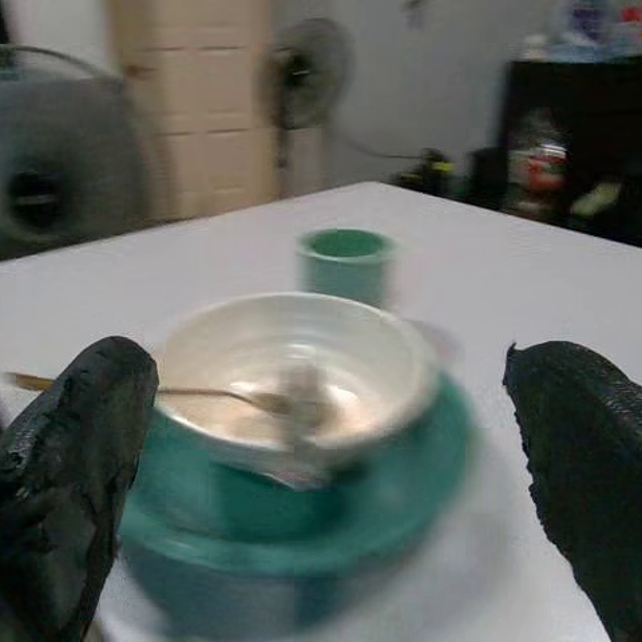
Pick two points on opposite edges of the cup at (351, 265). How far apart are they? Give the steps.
Physical span ≈ 6.7 cm
Edges: (303, 260), (388, 270)
Span in the image = √((388 − 303)² + (270 − 260)²) = 86 px
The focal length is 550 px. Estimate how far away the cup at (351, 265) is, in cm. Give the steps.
Depth = focal length × physical span / span in the image = 550 × 6.7 / 86 = 42.8 cm
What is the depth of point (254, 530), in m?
0.273
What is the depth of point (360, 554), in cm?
23.6
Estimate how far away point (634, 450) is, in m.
0.067
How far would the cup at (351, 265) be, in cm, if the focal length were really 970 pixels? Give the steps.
Depth = focal length × physical span / span in the image = 970 × 6.7 / 86 = 75.6 cm
